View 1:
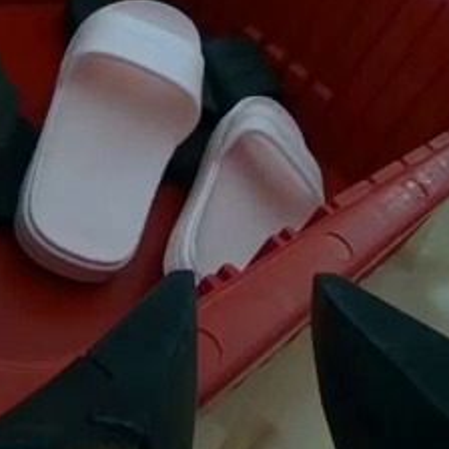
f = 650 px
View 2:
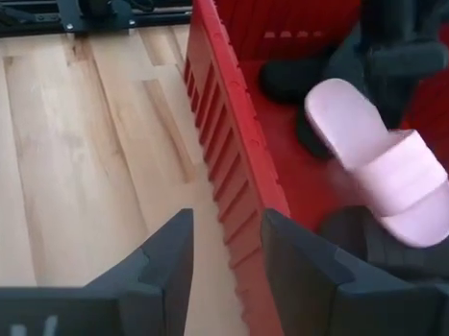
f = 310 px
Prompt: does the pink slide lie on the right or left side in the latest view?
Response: Right

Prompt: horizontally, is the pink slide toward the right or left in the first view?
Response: Left

